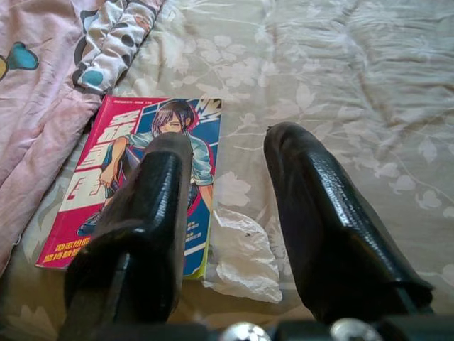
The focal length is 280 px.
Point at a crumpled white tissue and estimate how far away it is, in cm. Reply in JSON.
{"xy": [244, 258], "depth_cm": 23.9}
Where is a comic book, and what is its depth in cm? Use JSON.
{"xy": [111, 165], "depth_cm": 28.8}
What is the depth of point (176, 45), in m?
0.420
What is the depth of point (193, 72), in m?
0.386
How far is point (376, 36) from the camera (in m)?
0.449
